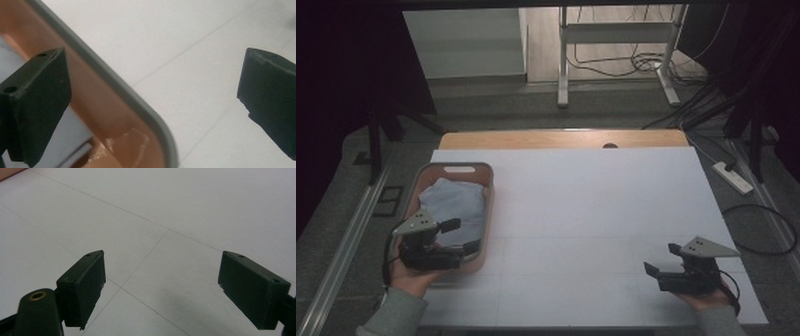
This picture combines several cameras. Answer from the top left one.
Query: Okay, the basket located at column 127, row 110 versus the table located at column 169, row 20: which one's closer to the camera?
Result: basket
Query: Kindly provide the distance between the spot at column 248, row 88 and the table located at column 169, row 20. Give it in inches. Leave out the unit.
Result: 10.7
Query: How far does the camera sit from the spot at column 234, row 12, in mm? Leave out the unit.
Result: 405
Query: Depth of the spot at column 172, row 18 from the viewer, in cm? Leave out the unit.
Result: 35.6
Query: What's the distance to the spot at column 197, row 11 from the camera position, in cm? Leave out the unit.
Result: 38.2
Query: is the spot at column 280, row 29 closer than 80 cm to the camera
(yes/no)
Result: Yes.
